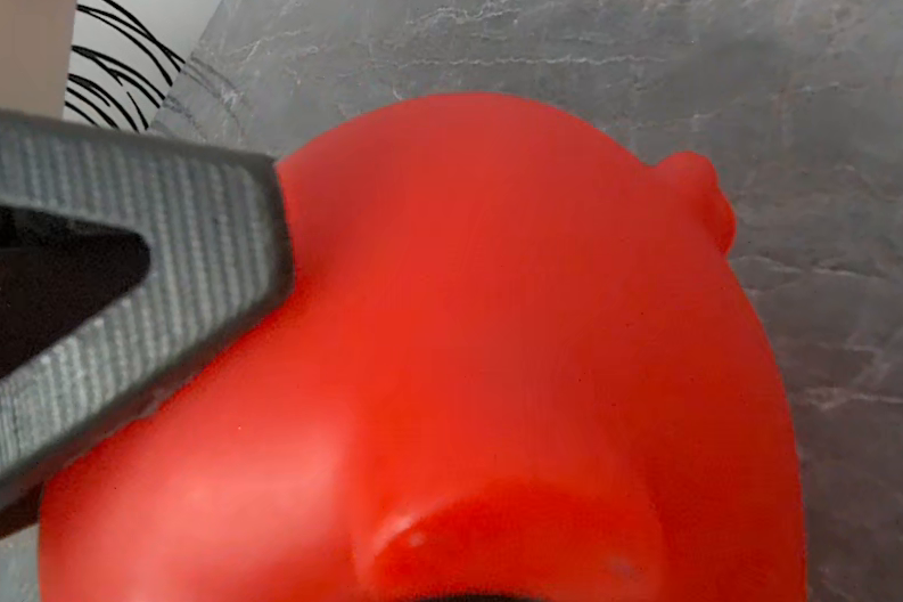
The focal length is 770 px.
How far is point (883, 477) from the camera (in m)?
0.129
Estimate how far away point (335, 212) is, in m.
0.094
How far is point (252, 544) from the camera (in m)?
0.078
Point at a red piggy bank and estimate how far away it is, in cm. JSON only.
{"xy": [502, 411], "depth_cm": 7.6}
